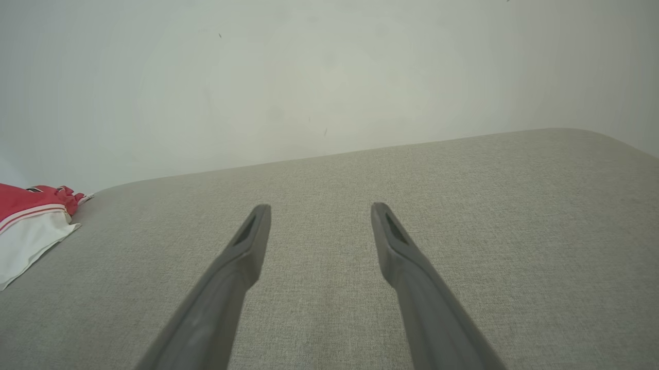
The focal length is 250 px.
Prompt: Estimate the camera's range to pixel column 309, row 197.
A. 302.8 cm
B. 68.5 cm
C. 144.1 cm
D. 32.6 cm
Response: D. 32.6 cm

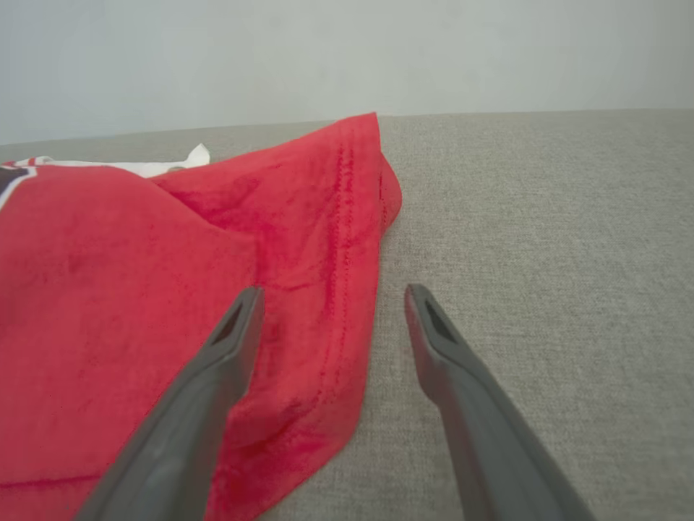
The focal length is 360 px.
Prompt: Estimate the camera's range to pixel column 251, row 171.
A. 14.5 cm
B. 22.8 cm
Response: A. 14.5 cm

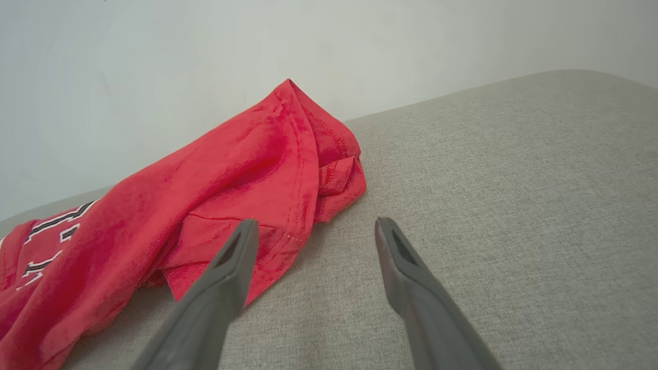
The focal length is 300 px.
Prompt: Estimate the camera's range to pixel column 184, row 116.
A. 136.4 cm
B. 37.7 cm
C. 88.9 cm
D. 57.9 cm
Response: D. 57.9 cm

